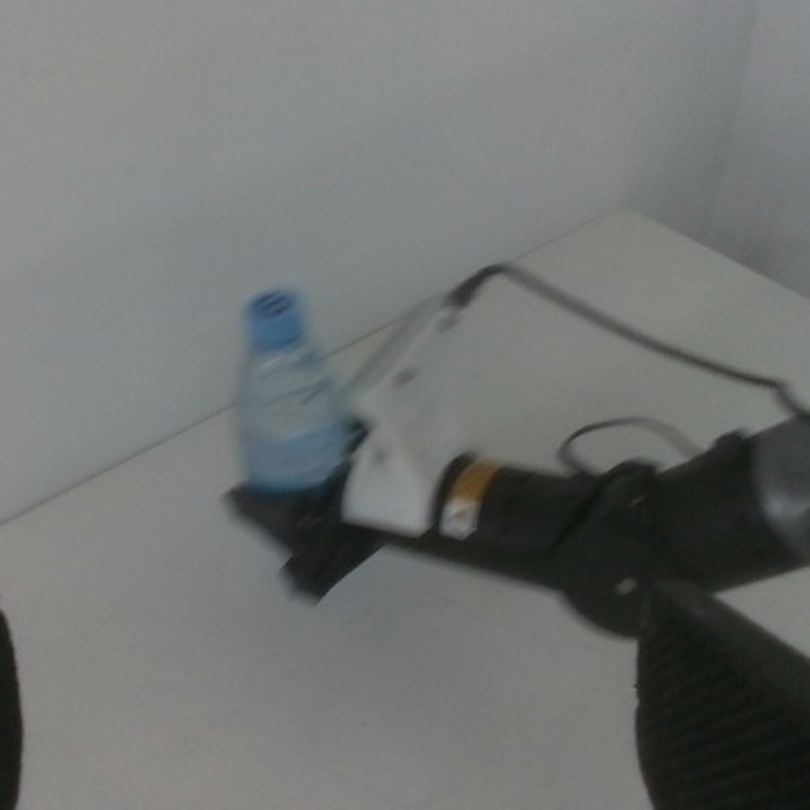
[INFO] the bottle offset from fingertips along pointing direction: 38 centimeters
